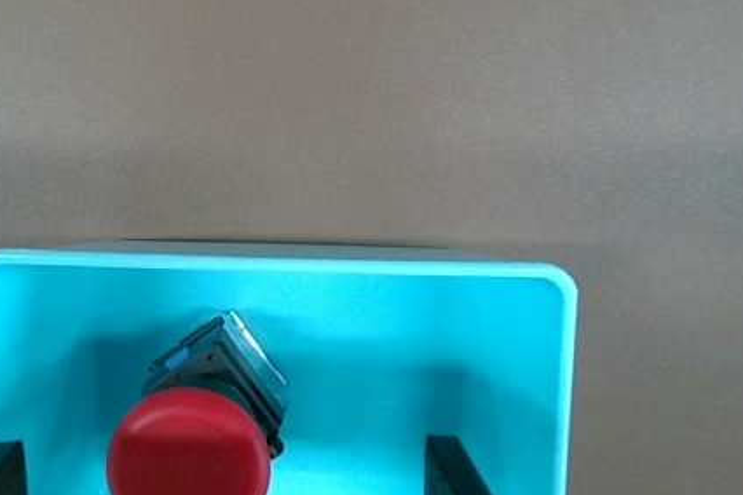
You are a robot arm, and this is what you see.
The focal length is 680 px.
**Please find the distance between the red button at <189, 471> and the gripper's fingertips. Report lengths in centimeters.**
About 1.3 centimeters

